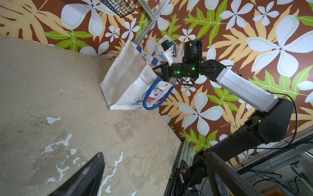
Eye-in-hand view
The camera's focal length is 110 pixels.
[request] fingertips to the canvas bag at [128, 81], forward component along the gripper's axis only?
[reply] 34.8 centimetres.
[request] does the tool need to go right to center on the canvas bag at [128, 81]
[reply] Nope.
